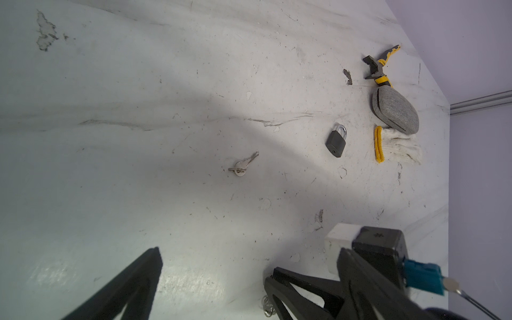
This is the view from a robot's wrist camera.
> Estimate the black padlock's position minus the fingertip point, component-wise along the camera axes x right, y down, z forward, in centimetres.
(13.3, -7.1, 19.1)
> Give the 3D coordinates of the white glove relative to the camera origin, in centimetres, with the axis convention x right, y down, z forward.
(30.7, -2.0, 37.8)
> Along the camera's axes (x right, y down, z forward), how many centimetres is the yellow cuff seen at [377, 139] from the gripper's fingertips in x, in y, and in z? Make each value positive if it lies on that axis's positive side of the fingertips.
(25.7, -8.5, 27.1)
